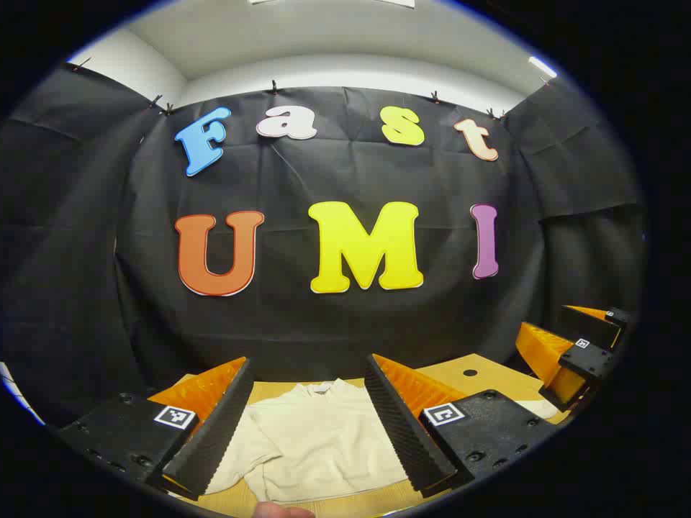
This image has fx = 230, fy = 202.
the black cloth wall at (x=314, y=316) camera distance - 658 millimeters
the wooden table at (x=486, y=373) distance to camera - 578 millimeters
camera distance the spot at pixel (x=208, y=158) minus the spot at pixel (x=212, y=408) - 592 millimeters
the spot at pixel (x=150, y=224) distance to camera - 578 millimeters
the spot at pixel (x=384, y=288) z-depth - 688 millimeters
measured depth of the spot at pixel (x=433, y=396) - 86 millimeters
farther object (the spot at pixel (x=417, y=411) | the spot at pixel (x=137, y=343)) - The spot at pixel (x=137, y=343)
the black cloth wall at (x=314, y=316) to the wooden table at (x=486, y=373) straight line - 638 millimeters
